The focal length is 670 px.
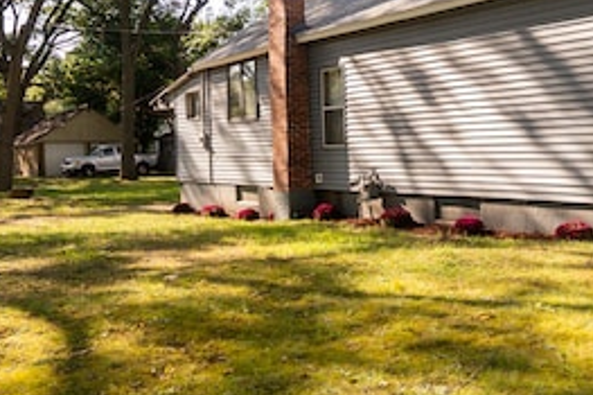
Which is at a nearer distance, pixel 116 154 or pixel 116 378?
pixel 116 378

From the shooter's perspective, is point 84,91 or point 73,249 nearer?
point 73,249

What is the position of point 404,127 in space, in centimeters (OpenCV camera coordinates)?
(206, -131, 1221)

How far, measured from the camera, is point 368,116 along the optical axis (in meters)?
13.0

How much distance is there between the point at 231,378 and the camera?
4.85 meters

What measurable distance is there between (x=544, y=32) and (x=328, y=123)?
572 cm

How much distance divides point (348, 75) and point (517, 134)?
433cm

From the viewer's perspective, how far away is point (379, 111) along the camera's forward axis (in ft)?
41.7

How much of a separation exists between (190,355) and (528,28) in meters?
7.33

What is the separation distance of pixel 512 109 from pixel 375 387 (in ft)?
22.8

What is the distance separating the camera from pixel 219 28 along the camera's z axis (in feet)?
143

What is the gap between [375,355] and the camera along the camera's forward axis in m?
5.06

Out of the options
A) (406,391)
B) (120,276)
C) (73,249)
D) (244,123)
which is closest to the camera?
(406,391)

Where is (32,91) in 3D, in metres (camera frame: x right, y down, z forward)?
(-17.75, -7.45, 49.15)

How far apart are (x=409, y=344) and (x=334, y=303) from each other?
1.50m

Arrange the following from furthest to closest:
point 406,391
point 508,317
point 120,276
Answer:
point 120,276
point 508,317
point 406,391

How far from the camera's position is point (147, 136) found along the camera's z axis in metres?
44.7

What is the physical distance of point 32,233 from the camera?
1357 cm

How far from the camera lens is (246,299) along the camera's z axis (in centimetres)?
711

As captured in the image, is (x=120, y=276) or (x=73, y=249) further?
(x=73, y=249)

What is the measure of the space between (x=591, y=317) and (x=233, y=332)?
3.10 metres

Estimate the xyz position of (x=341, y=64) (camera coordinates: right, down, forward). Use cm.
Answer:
(99, -275, 1363)

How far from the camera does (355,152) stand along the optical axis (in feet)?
43.9
